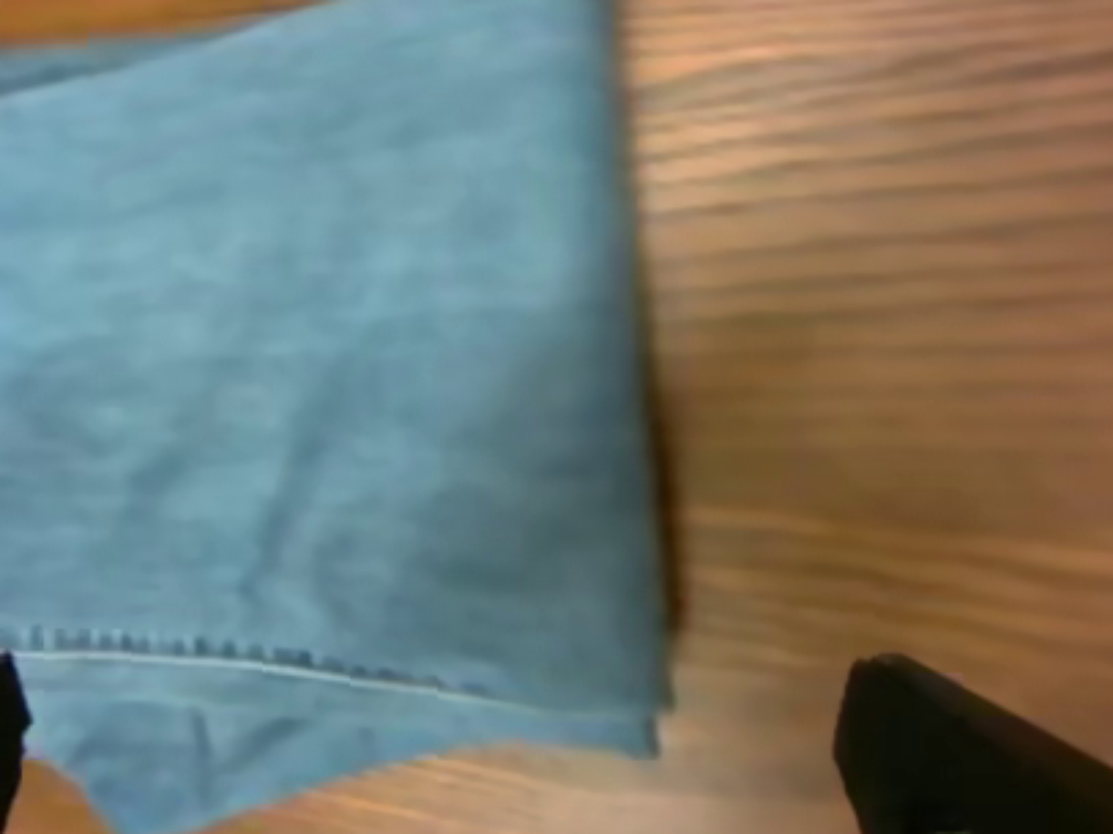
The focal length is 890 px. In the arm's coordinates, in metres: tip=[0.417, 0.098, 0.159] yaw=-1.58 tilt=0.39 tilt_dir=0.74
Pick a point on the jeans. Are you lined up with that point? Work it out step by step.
Jeans: at (168, 351)
Spot straight below the gripper: (572, 440)
Gap right in the picture ≈ -0.123 m
Gap up in the picture ≈ 0.015 m
Picture right, in the arm's axes = (cos(yaw), sin(yaw)) = (cos(-1.58), sin(-1.58)) = (-0.009, -1.000)
Picture up, in the arm's axes = (-sin(yaw), cos(yaw)) = (1.000, -0.009)
Move = gap right · picture right + gap up · picture up = -0.123 · (-0.009, -1.000) + 0.015 · (1.000, -0.009) = (0.016, 0.123) m
Goal = tip + move = (0.417, 0.098) + (0.016, 0.123) = (0.433, 0.221) m
Length of the move = √(0.016² + 0.123²) = 0.124 m
Lined up (within 0.02 m)? 0.124 ≥ 0.02, so no
